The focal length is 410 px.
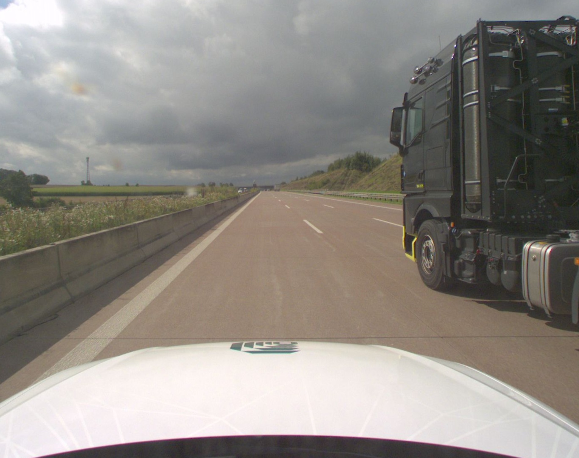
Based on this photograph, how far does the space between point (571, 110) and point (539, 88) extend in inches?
12.9

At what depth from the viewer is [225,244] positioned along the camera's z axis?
1131 cm

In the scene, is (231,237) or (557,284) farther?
(231,237)

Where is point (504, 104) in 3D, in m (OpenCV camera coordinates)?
(2.28, -1.32, 4.48)

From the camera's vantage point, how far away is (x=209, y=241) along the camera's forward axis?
12016 millimetres

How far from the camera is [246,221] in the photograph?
19.2m

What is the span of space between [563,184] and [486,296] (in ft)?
5.10

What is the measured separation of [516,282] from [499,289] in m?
0.20

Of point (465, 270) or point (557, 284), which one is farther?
point (465, 270)

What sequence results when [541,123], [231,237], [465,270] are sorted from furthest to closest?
[231,237]
[465,270]
[541,123]

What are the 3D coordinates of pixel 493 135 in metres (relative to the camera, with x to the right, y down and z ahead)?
(2.22, -1.03, 4.64)

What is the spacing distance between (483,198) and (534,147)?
946mm

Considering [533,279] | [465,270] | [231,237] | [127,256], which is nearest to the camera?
[533,279]

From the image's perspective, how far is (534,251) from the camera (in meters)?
4.31

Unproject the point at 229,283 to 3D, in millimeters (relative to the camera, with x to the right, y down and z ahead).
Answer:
(-1007, 857, 6745)

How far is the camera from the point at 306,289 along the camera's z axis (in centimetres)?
639

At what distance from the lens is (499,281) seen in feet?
15.5

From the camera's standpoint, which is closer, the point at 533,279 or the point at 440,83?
the point at 533,279

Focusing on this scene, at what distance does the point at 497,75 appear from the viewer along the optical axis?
449cm

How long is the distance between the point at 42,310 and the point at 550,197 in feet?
18.2

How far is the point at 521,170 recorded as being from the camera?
4.17 m

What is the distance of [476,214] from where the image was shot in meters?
4.99

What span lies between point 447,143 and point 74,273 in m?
5.58
